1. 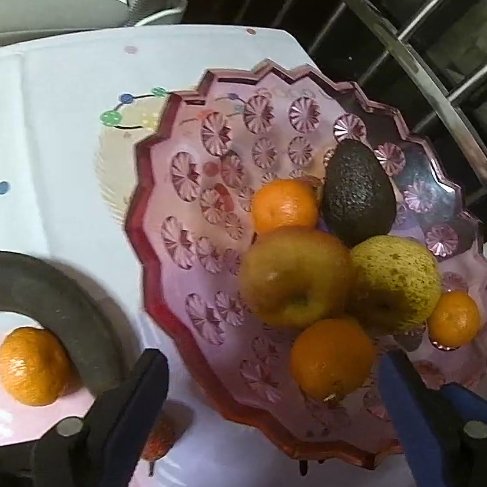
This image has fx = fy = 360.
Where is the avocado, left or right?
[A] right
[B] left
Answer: A
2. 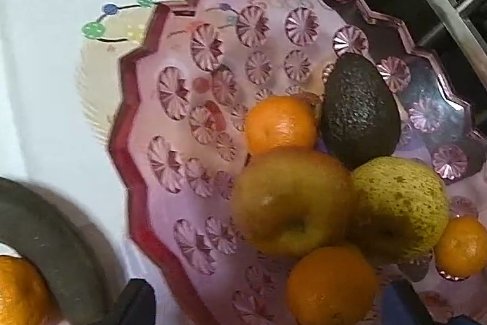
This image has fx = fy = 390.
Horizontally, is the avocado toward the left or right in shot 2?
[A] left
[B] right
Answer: B
